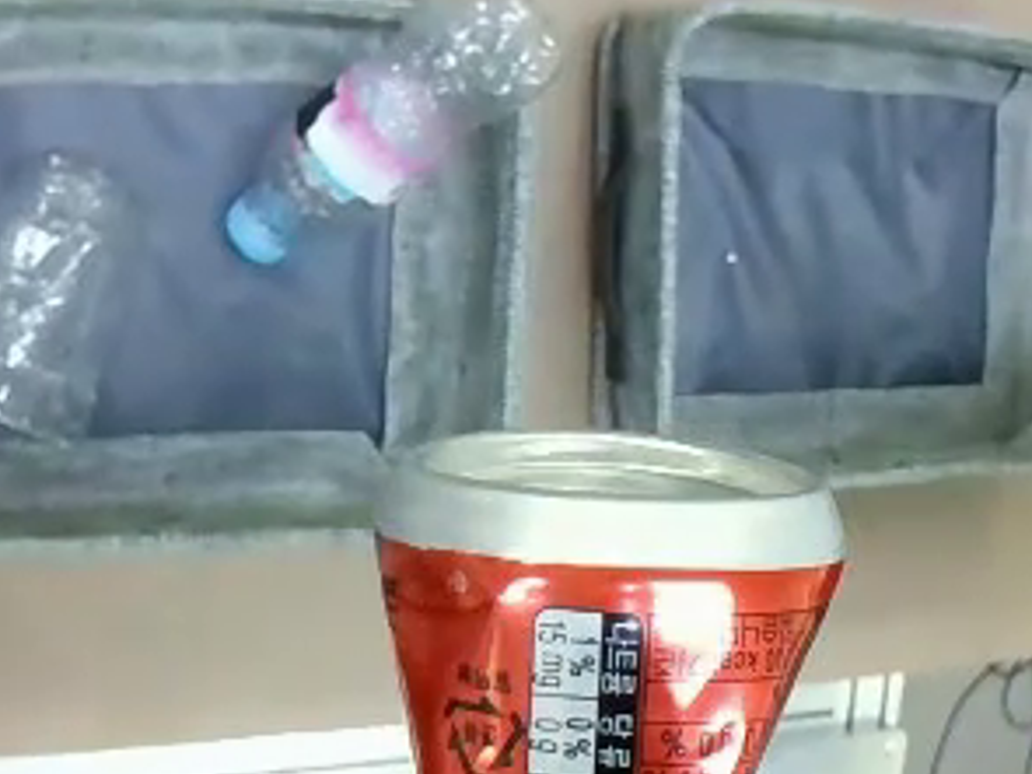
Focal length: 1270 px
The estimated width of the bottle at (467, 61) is 0.051 meters.
